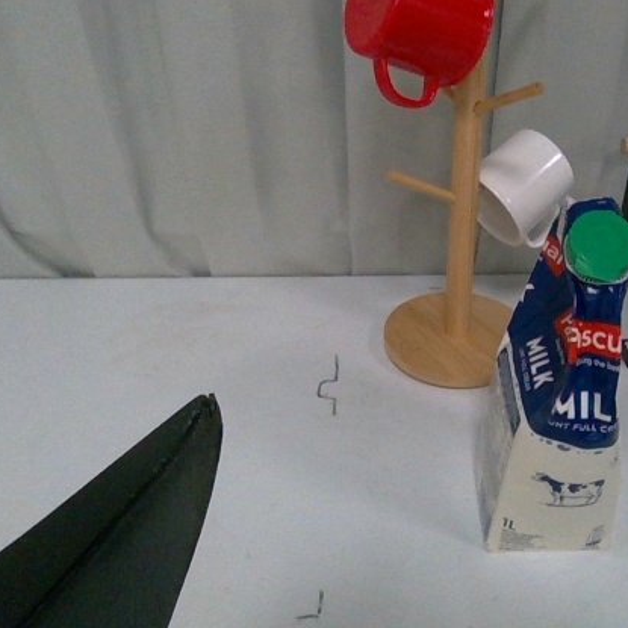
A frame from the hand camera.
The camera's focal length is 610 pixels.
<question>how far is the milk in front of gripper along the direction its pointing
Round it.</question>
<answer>13 cm.</answer>
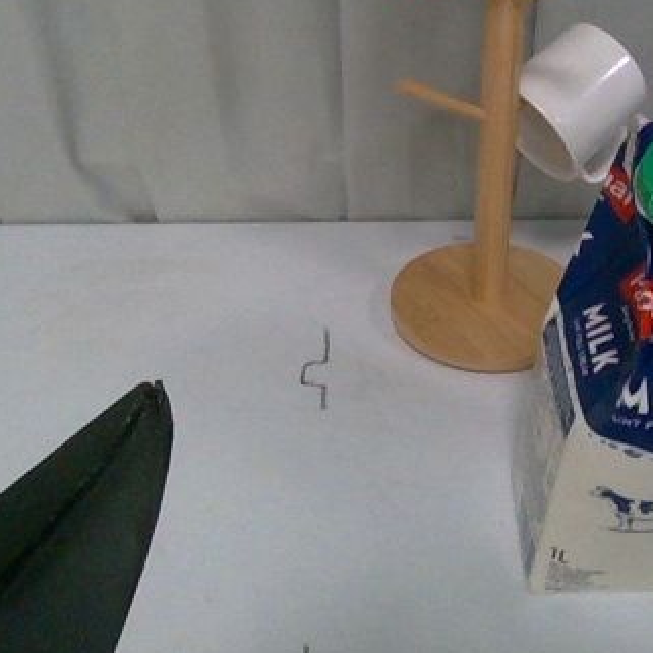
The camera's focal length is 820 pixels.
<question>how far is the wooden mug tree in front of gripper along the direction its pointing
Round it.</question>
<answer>34 cm.</answer>
